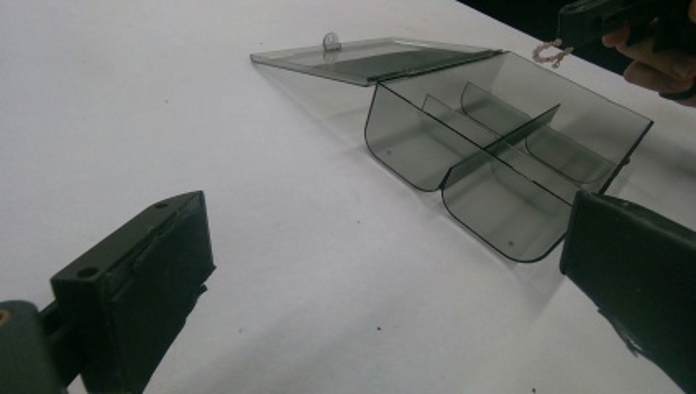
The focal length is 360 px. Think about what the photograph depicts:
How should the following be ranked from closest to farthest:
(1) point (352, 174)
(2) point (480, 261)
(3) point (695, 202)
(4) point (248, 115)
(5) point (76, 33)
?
1. (2) point (480, 261)
2. (1) point (352, 174)
3. (4) point (248, 115)
4. (5) point (76, 33)
5. (3) point (695, 202)

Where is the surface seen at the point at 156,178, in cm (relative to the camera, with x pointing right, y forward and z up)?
(-9.1, 17.0, 0.9)

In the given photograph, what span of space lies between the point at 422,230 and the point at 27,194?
0.177 metres

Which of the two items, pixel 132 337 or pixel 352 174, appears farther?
pixel 352 174

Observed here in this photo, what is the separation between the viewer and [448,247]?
18.1 cm

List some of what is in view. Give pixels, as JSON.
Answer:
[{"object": "box", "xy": [494, 156]}]

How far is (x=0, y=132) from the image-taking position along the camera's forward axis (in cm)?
16.8

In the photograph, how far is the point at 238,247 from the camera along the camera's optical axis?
15.2cm

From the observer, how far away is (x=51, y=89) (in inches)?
7.88

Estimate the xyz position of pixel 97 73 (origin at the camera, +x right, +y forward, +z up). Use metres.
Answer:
(-0.158, 0.222, 0.078)

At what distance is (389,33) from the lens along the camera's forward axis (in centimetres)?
41.7

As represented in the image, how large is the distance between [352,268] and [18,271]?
12.1 centimetres

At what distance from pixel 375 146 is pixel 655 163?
279mm

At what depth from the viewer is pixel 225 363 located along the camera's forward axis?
0.384ft

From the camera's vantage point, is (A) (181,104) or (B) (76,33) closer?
(A) (181,104)

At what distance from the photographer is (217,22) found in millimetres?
326

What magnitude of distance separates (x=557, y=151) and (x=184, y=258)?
292mm

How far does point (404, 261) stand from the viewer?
168 mm
